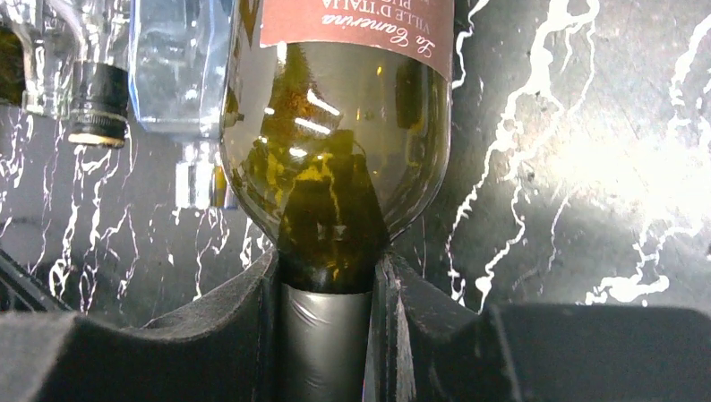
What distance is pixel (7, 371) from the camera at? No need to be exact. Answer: 3 cm
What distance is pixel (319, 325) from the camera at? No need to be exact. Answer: 11 cm
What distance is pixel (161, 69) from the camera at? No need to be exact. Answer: 17 cm
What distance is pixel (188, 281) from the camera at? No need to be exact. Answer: 27 cm
